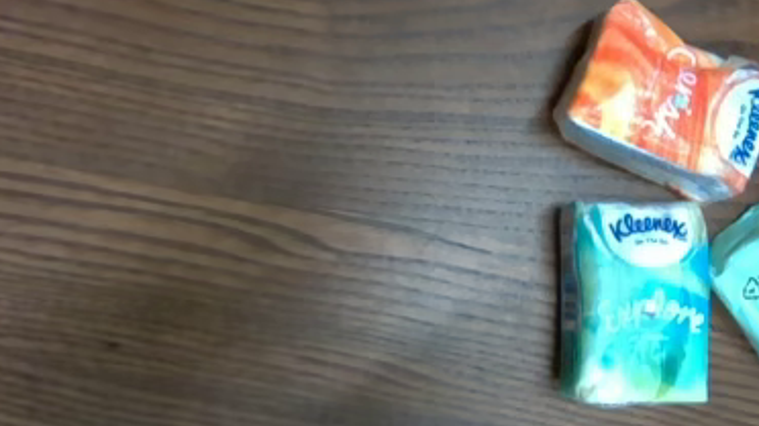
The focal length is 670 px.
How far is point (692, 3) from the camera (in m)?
0.275
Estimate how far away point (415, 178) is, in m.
0.261
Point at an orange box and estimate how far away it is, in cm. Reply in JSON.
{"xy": [668, 104], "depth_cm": 24.0}
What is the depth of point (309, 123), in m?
0.256
